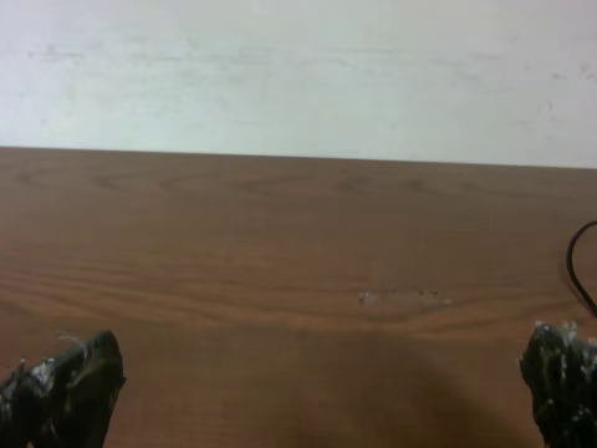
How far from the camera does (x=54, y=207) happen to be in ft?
1.606

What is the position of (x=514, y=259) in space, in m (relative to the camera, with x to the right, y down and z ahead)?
(0.219, 0.036, 0.400)

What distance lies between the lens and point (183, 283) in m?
0.372

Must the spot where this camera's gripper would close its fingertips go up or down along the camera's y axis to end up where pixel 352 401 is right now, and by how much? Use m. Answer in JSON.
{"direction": "down", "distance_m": 0.084}

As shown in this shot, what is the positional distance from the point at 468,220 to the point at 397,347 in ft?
0.720

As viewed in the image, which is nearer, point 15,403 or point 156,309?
point 15,403

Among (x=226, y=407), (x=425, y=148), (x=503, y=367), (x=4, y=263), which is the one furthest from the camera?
(x=425, y=148)

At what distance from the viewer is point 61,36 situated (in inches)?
21.71

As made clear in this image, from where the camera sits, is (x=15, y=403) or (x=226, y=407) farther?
(x=226, y=407)

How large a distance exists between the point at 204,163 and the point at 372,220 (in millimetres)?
270

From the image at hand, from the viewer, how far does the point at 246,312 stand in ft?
1.117

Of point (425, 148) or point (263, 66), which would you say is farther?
point (425, 148)

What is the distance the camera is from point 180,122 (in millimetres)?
596

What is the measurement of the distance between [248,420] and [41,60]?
57.1 centimetres

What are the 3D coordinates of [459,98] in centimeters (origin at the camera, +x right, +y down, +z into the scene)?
(22.5, -17.5, 55.2)

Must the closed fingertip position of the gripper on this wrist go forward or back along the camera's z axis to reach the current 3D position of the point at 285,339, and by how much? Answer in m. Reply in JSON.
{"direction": "forward", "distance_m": 0.221}

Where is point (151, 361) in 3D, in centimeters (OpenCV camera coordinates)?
(-10.8, 10.1, 29.9)

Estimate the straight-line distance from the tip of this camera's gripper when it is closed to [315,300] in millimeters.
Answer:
259

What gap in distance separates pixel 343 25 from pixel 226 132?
220mm

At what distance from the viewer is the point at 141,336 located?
0.319 m

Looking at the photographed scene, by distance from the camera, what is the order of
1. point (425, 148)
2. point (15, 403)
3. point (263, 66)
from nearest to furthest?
point (15, 403)
point (263, 66)
point (425, 148)

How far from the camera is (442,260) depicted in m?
0.398

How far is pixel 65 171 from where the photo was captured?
572mm

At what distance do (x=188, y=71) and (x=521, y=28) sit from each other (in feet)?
1.456

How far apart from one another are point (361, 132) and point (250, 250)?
0.273 meters

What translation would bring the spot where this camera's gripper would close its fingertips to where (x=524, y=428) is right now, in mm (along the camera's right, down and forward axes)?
(140, 96, 154)

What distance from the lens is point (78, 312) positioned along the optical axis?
0.341 metres
